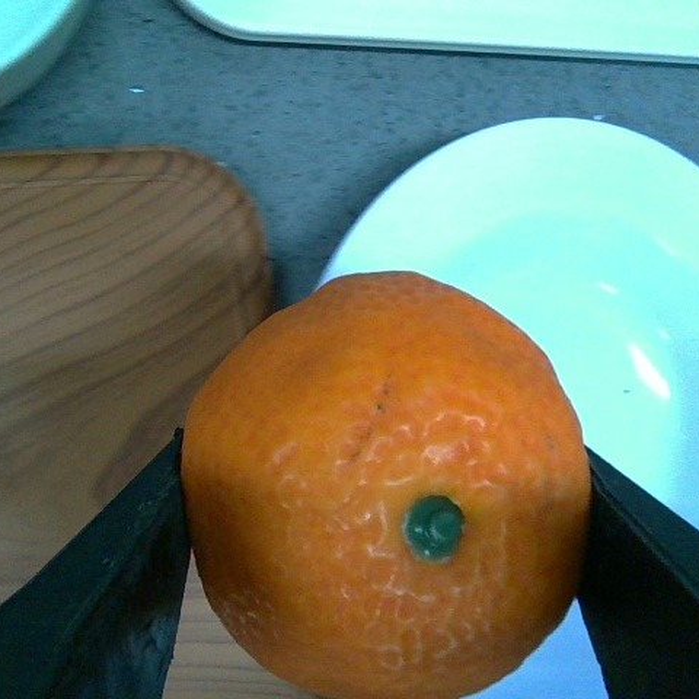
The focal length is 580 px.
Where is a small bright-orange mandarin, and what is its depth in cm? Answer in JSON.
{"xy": [386, 468], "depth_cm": 7.4}
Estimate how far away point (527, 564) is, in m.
0.08
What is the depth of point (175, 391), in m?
0.18
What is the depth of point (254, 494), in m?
0.08
